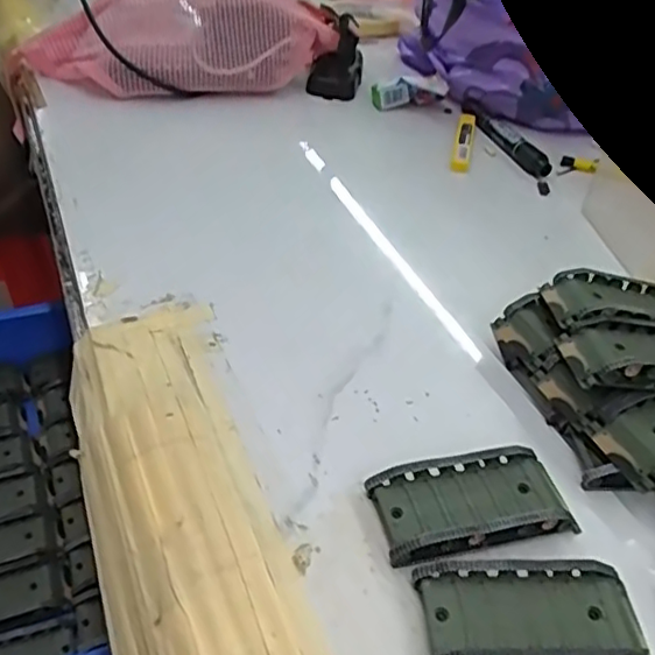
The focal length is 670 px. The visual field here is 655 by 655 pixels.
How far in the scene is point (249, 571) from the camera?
0.289m

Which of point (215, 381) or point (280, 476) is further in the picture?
point (215, 381)

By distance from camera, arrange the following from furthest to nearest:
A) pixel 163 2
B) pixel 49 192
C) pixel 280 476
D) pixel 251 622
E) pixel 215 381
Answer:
1. pixel 163 2
2. pixel 49 192
3. pixel 215 381
4. pixel 280 476
5. pixel 251 622

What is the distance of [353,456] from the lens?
13.81 inches

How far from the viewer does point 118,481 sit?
321 mm

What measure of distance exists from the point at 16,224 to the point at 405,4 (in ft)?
2.054

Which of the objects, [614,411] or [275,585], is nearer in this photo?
[275,585]

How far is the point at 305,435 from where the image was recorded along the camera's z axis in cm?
35.9

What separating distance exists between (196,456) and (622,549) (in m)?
0.213

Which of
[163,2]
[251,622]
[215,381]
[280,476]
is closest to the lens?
[251,622]

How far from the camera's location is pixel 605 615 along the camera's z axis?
28.4 cm

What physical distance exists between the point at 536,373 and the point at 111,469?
0.776 ft

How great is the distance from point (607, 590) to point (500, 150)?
453 millimetres

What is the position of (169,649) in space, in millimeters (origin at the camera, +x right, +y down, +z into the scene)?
(-62, 126, 263)

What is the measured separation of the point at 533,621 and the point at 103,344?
0.884 feet

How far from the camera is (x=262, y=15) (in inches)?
25.36

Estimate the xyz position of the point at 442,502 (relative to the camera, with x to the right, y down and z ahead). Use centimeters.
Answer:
(5.5, 8.4, 32.2)

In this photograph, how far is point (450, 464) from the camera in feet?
1.088

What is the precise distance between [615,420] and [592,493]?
0.040 meters

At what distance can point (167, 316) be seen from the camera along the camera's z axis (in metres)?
0.417

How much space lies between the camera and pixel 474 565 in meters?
0.292

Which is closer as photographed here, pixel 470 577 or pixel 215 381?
pixel 470 577

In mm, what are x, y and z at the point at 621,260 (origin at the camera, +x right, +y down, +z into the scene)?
(235, -54, 537)
